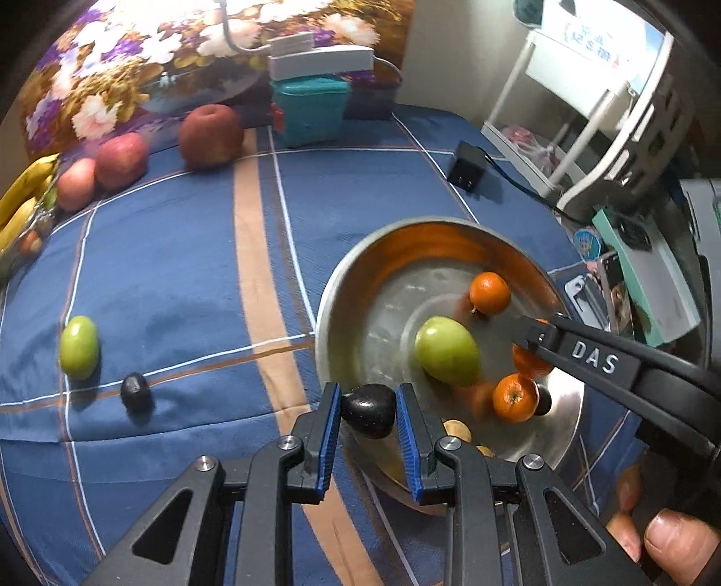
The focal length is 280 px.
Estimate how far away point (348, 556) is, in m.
0.131
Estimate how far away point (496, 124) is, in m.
0.440
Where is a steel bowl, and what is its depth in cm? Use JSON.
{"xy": [411, 271], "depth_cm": 22.7}
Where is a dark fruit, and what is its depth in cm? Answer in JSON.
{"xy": [369, 405], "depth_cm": 11.5}
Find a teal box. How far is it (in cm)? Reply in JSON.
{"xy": [309, 106], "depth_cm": 23.3}
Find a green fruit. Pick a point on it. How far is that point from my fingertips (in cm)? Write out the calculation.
Where the fingertips would meet: pixel (364, 389), depth ~ 13.1 cm
Green fruit: pixel (446, 350), depth ~ 17.1 cm
Ahead = object depth - fingertip depth = 17.1 - 13.1 = 4.0 cm
Right of the fingertips ~ 5.3 cm
Down from the fingertips ~ -1.3 cm
Total distance = sqrt(ahead**2 + right**2 + down**2) = sqrt(4.0**2 + 5.3**2 + (-1.3)**2) = 6.8 cm
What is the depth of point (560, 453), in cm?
15.6
